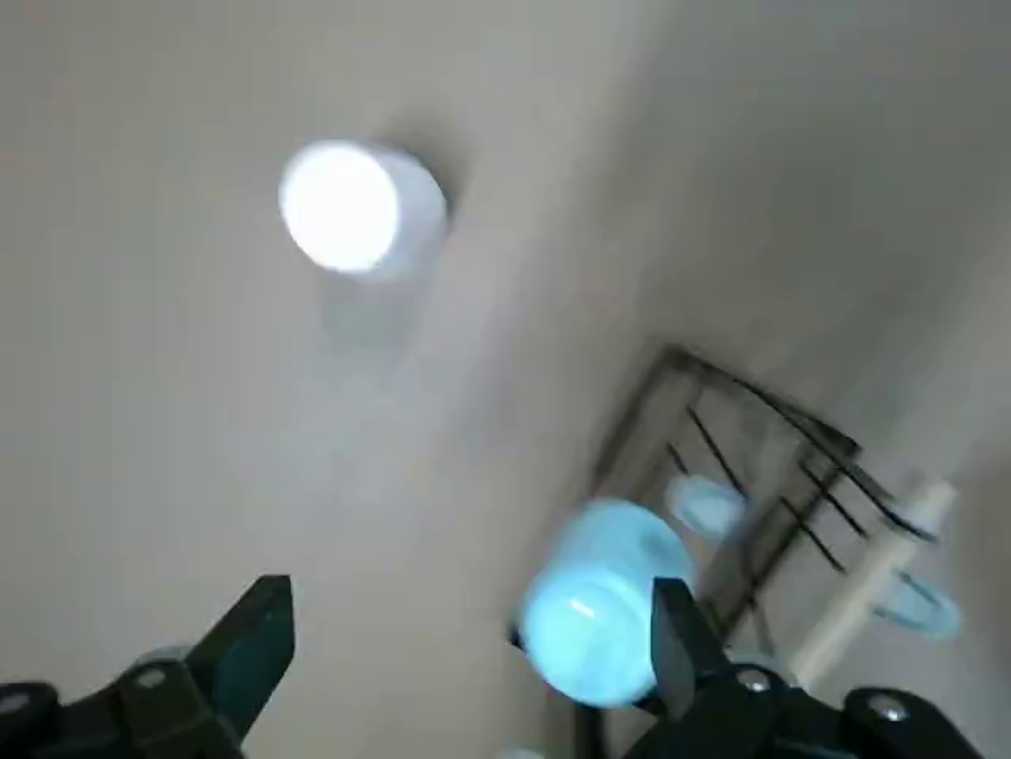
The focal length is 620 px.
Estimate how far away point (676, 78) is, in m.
0.339
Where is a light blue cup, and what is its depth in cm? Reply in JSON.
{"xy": [588, 604], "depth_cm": 23.8}
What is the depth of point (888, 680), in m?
0.413
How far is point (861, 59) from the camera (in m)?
0.331
